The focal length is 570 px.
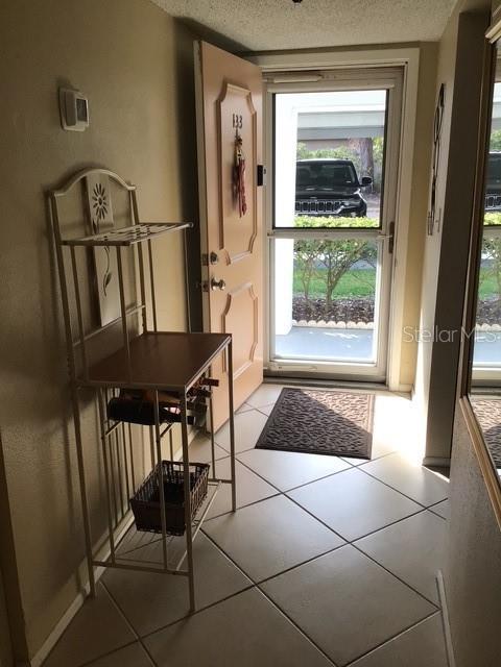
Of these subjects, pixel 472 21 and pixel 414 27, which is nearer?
pixel 472 21

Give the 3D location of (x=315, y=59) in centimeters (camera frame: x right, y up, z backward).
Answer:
(37, 157, -326)

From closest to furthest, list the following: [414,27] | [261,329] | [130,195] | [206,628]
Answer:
[206,628] → [130,195] → [414,27] → [261,329]

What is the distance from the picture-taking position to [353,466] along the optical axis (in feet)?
9.14

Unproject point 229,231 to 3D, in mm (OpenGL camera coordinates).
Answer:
(-115, 546, -3047)

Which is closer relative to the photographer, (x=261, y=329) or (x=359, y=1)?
(x=359, y=1)

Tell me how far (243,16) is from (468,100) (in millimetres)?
1071

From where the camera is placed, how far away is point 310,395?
366 cm

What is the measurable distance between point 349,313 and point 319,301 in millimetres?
216

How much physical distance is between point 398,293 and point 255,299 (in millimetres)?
888

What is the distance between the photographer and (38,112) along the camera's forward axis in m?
1.58

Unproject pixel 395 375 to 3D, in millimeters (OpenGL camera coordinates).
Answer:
(941, -275, -3693)

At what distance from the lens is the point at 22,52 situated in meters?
1.50

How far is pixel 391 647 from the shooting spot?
173 cm

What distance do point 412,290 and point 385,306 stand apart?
0.27 m

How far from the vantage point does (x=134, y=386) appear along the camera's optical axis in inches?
68.9

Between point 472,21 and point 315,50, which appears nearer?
point 472,21

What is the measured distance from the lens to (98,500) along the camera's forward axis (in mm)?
2049

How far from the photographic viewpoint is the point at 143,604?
1.91 metres

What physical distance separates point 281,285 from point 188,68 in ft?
5.14

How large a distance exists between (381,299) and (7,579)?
2.78 meters

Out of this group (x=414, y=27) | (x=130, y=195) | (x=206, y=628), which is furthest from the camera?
(x=414, y=27)

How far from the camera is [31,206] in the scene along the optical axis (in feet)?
5.15
